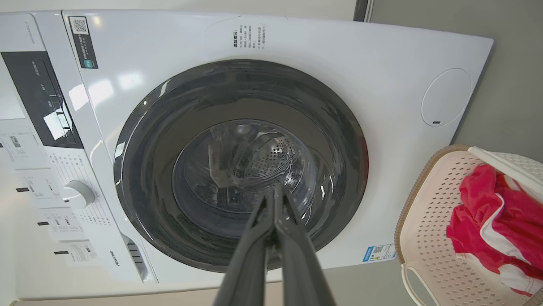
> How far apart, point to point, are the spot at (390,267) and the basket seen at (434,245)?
12.1in
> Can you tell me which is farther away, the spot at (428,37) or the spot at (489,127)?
The spot at (489,127)
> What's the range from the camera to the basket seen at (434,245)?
17.5in
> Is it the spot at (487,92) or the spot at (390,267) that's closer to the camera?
The spot at (487,92)
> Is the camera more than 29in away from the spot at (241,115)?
No
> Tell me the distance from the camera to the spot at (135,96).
13.8in
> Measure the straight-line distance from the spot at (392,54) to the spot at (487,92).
8.6in
